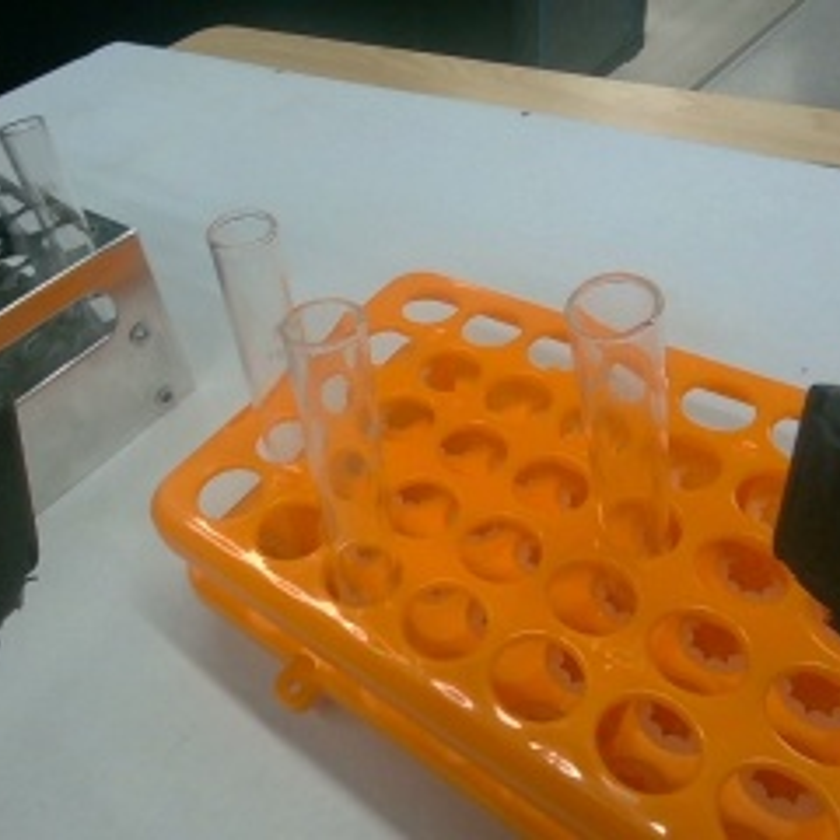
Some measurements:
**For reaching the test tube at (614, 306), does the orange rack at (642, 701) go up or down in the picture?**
up

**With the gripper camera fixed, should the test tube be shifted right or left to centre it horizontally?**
left

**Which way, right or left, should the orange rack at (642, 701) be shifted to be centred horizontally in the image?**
left

